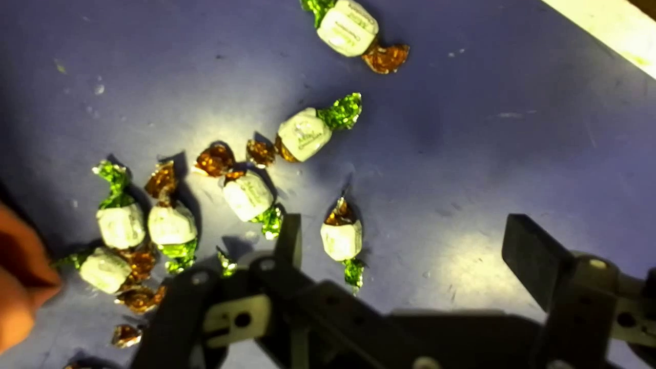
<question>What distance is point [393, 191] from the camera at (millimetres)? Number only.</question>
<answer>204</answer>
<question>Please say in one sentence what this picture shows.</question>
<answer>The picture shows wrapped candies with twisted foil ends scattered on a bluish surface, seen from above a dark gripper.</answer>
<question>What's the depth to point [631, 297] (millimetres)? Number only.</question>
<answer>111</answer>
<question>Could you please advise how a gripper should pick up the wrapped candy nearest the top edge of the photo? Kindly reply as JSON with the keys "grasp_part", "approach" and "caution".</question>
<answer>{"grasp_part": "the white middle section", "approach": "come down from above and close the jaws on opposite sides of the middle, across the line joining the twisted ends", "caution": "grip gently and avoid pulling on the twisted ends, as the wrapper could come undone"}</answer>
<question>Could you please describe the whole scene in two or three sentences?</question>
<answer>Several wrapped candies with white middles and shiny green and brown twisted ends are scattered over a bluish surface, with most of them towards the left. The dark jaws of a gripper reach in from the bottom edge, and part of what looks like a hand is visible at the left edge. A pale strip crosses the top right corner, and light reflects off the surface in places.</answer>
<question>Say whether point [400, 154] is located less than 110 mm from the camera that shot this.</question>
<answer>no</answer>
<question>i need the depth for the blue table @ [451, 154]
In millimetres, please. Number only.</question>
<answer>198</answer>
